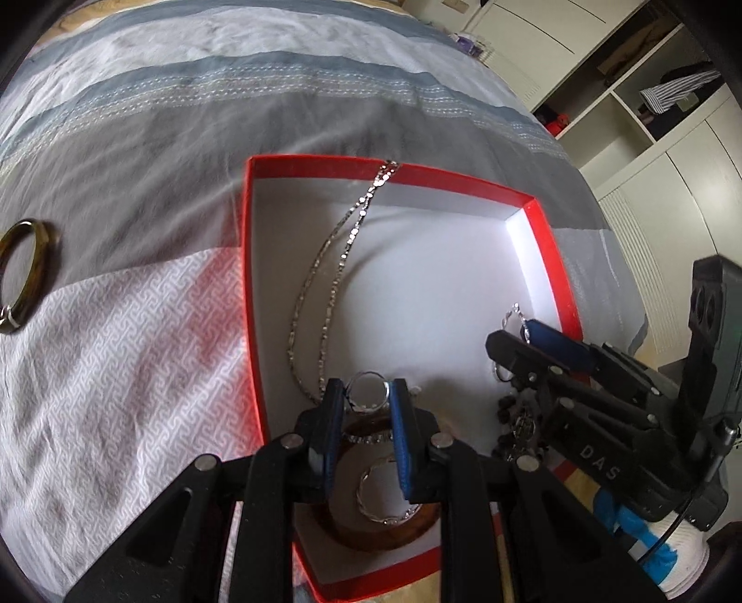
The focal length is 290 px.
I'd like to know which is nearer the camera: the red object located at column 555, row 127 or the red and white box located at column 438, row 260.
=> The red and white box
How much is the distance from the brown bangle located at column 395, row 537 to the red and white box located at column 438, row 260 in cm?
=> 16.4 cm
